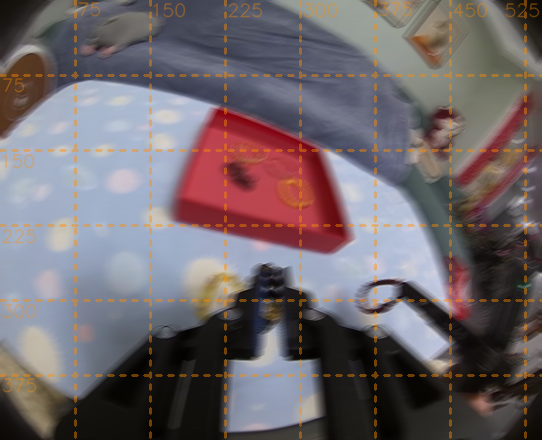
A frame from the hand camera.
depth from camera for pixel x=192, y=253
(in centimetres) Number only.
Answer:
22.5
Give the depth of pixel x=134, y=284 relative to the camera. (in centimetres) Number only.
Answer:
17.2
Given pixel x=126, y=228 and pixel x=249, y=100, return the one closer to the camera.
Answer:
pixel x=126, y=228
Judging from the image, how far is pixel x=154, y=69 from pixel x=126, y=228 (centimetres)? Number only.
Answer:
82.5
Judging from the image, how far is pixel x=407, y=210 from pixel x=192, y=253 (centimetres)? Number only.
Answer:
71.6
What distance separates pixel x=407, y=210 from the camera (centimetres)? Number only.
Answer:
63.6
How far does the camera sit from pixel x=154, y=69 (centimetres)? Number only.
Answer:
60.1
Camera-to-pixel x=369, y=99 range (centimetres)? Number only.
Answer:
116.2
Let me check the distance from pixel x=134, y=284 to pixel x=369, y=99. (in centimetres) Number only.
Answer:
157.4
